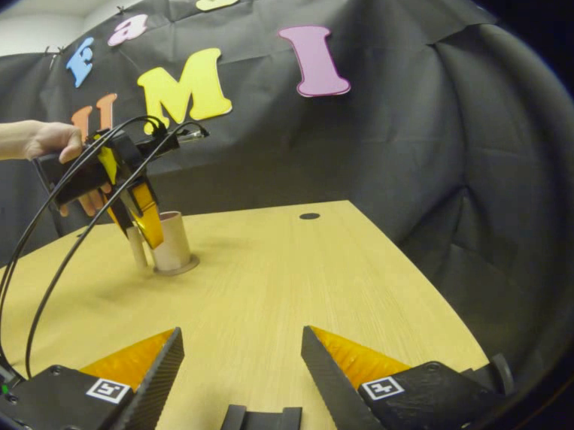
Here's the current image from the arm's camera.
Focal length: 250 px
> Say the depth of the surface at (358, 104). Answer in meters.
About 0.629 m.
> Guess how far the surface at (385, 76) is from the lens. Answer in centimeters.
About 58.5 cm.
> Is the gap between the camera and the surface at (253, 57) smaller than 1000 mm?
Yep.
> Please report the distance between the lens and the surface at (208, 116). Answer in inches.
About 26.8 in.
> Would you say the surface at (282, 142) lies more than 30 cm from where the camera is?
Yep.
